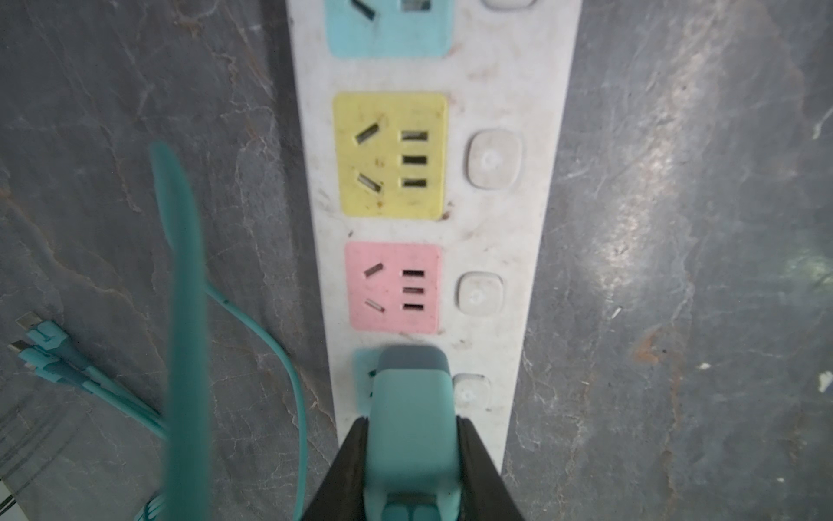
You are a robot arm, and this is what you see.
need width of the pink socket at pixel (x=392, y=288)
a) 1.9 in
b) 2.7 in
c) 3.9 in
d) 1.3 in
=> d)
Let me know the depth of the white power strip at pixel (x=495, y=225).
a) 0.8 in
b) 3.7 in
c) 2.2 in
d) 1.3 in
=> b)
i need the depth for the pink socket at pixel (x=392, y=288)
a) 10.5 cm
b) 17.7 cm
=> a)
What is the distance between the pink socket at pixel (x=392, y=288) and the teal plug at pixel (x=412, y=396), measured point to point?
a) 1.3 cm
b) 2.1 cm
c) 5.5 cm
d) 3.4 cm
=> d)
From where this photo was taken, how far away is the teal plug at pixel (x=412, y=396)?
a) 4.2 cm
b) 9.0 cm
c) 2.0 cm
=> b)
